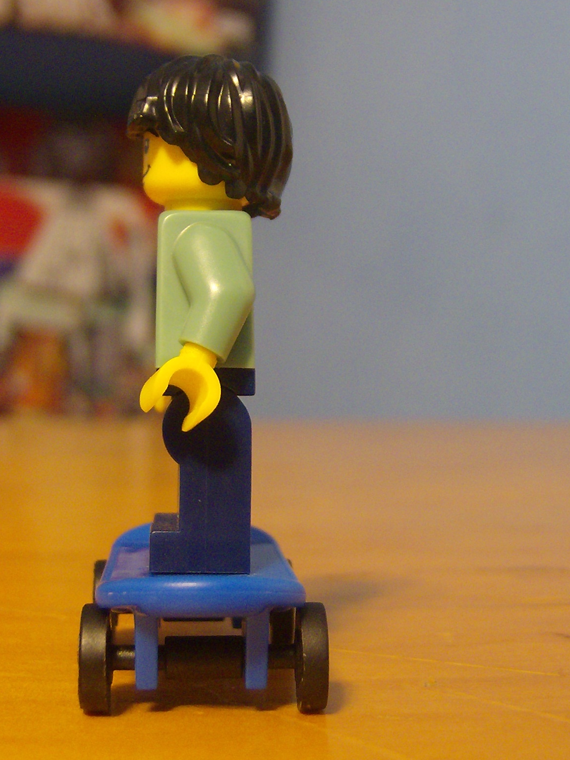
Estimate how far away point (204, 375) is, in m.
0.102
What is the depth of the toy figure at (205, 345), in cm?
11.1
